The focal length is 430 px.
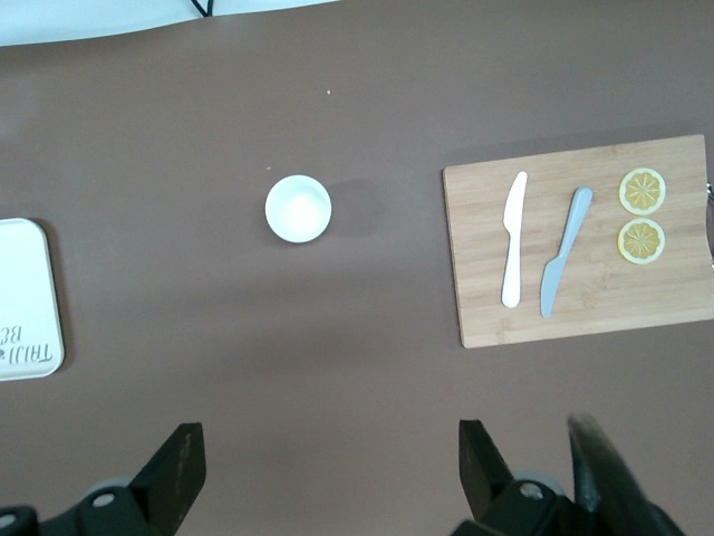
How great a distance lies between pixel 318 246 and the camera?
579 millimetres

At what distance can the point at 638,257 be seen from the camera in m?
0.55

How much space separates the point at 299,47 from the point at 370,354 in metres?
0.42

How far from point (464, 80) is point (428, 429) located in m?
0.47

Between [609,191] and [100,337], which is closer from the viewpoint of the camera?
[609,191]

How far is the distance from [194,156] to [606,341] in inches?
23.73

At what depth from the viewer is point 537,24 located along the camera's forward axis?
0.55m

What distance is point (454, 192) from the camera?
55.3cm

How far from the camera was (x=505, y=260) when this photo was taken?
556mm

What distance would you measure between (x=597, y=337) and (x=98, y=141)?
720 mm

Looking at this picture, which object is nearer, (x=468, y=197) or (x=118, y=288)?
(x=468, y=197)

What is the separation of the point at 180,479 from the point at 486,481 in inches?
3.53

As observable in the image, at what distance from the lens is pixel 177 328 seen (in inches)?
23.29

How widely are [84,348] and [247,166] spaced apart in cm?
34.2

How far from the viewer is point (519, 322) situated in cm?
56.1

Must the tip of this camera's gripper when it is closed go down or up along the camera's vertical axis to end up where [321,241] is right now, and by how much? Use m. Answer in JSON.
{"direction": "up", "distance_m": 0.097}

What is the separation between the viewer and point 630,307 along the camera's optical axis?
1.817 feet

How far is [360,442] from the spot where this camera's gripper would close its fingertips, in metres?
0.47

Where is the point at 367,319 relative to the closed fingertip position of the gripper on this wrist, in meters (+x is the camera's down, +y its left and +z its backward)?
(0.008, -0.021, -0.418)

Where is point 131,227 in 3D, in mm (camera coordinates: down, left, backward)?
(-58, 311, -585)

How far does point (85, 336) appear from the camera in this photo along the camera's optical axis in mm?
596

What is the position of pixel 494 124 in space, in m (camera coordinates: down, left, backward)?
(-0.189, -0.176, -0.560)

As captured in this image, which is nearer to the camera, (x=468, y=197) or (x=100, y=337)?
(x=468, y=197)

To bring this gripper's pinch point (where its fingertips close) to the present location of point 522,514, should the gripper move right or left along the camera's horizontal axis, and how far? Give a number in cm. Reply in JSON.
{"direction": "right", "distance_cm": 4.7}

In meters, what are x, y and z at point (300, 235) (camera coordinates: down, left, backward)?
(-0.043, 0.072, -0.531)
